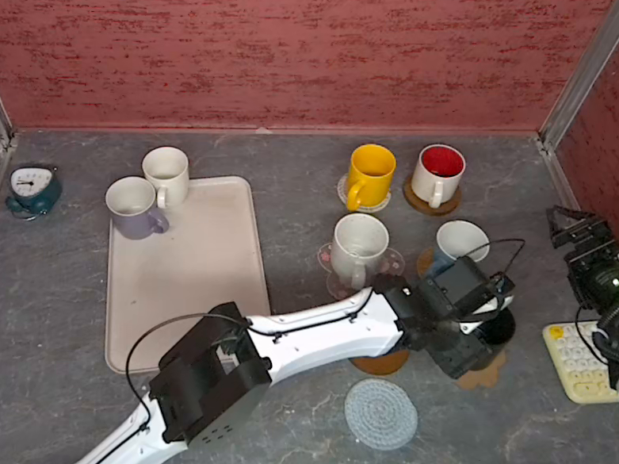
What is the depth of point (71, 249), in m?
1.062
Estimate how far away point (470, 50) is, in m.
1.102
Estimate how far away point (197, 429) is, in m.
0.547
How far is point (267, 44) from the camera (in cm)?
109.3
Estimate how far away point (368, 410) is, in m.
0.866
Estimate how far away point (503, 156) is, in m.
1.208
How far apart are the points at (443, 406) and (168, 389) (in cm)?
49.0
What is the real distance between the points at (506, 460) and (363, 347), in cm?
38.7
